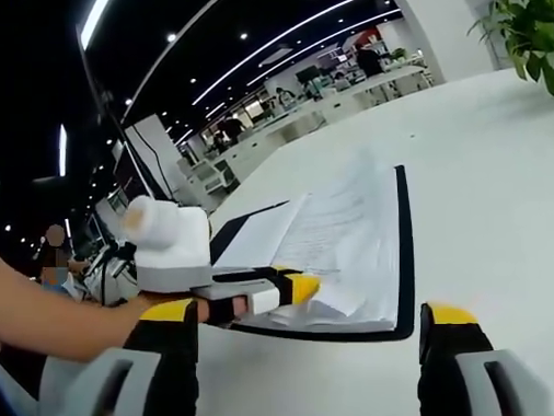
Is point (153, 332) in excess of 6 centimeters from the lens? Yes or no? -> Yes
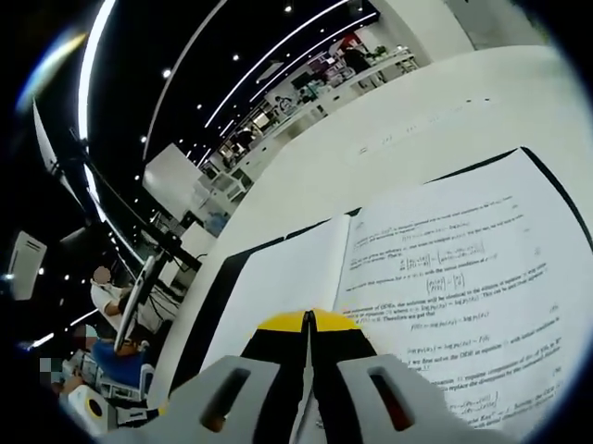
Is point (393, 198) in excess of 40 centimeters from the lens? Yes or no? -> No
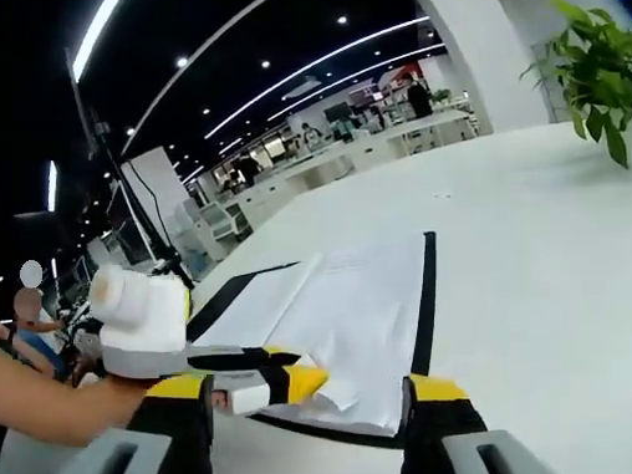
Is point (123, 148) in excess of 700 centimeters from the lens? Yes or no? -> No
